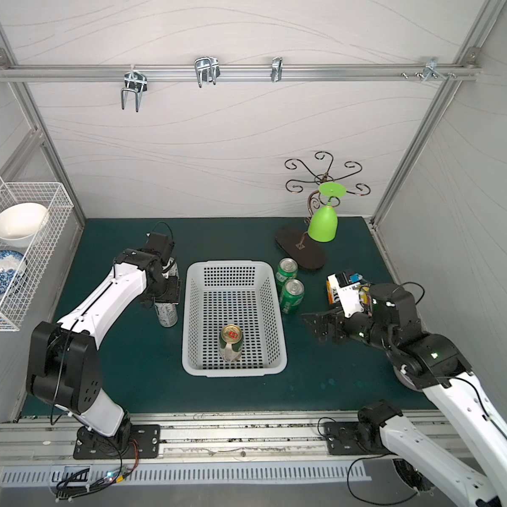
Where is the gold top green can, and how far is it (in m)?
(231, 337), 0.808 m
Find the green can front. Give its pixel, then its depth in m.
(293, 290), 0.910 m
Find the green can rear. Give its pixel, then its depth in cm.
(287, 268), 96.1 cm
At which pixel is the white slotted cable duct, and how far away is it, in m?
(72, 472), 0.731 m
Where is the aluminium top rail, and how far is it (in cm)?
(414, 71), 81.9 cm
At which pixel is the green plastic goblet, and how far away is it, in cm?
(323, 227), 94.0 cm
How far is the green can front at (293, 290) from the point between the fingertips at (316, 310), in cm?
18.2
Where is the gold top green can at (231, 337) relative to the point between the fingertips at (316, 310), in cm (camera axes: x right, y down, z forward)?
-19.6, 8.5, 7.8
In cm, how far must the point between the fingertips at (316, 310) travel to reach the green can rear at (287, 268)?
24.6
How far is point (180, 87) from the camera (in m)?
0.881
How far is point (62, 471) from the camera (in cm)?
71.3
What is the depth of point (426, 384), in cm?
48.0
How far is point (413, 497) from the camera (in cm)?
68.6
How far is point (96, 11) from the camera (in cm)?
74.8
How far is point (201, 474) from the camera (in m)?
0.711
